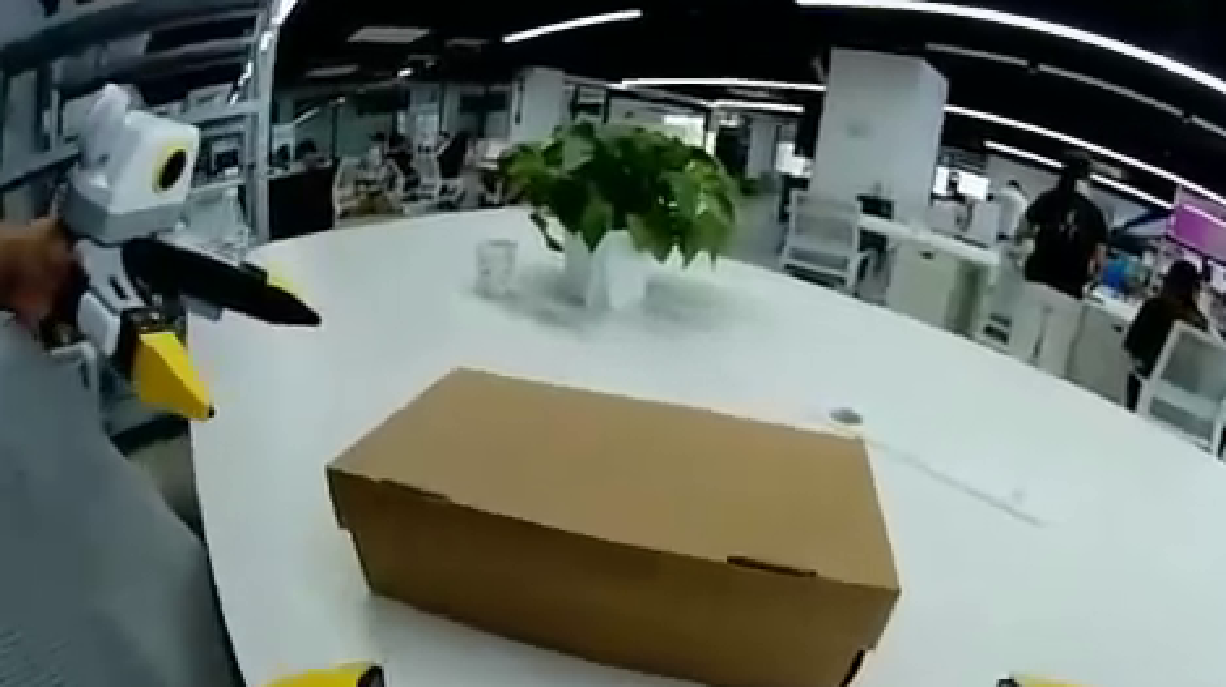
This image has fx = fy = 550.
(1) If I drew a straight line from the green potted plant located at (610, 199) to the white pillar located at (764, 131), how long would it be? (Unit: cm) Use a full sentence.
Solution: As the crow flies, the green potted plant located at (610, 199) to the white pillar located at (764, 131) is 566.2 cm.
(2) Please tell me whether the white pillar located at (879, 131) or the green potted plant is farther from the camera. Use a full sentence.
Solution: Between the white pillar located at (879, 131) and the green potted plant, the greater distance from the camera belongs to the white pillar.
